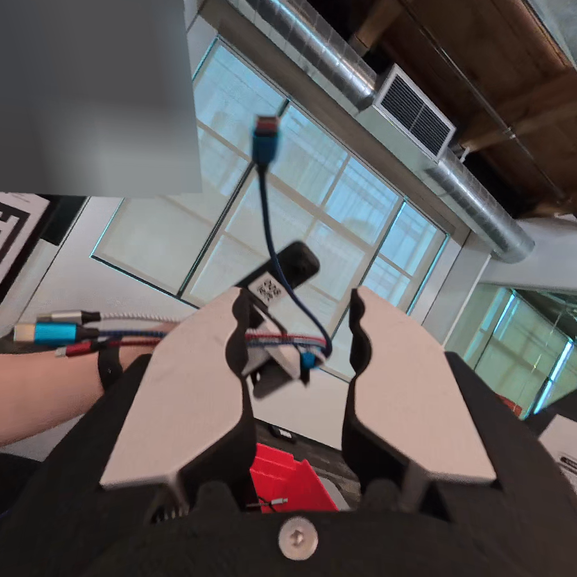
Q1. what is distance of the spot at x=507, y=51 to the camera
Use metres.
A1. 2.37m

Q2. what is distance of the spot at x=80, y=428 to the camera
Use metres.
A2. 0.07m

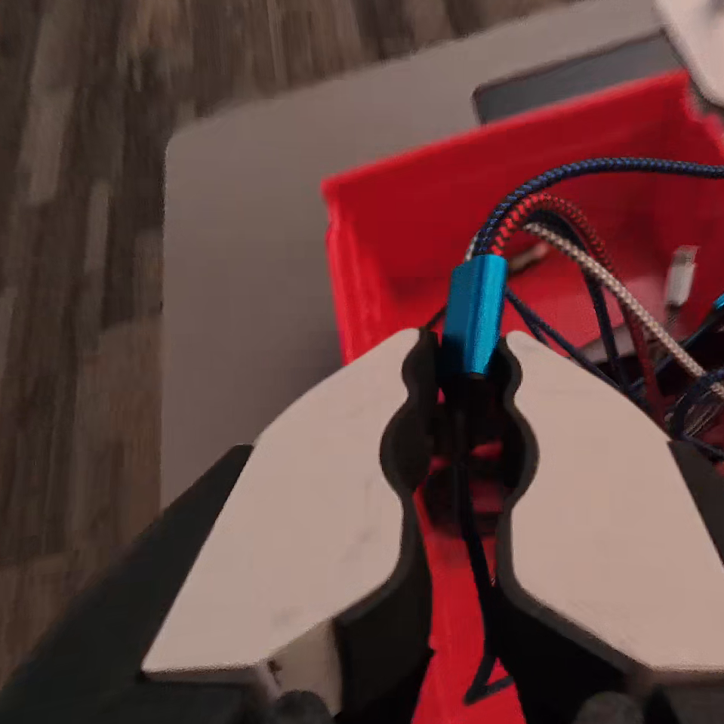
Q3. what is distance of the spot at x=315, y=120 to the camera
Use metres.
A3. 0.54m

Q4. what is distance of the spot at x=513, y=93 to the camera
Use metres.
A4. 0.48m

